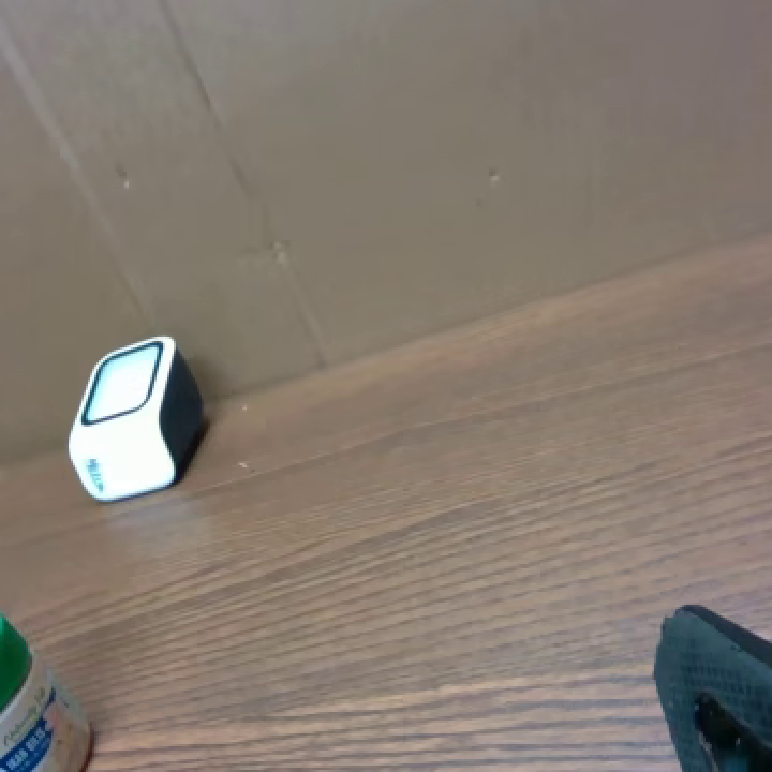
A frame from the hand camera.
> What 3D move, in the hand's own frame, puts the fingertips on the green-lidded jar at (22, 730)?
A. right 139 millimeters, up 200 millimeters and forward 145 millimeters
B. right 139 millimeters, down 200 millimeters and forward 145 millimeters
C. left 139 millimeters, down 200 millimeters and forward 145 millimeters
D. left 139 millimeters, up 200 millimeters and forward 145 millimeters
C
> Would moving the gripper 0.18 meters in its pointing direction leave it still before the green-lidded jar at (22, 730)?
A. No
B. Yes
A
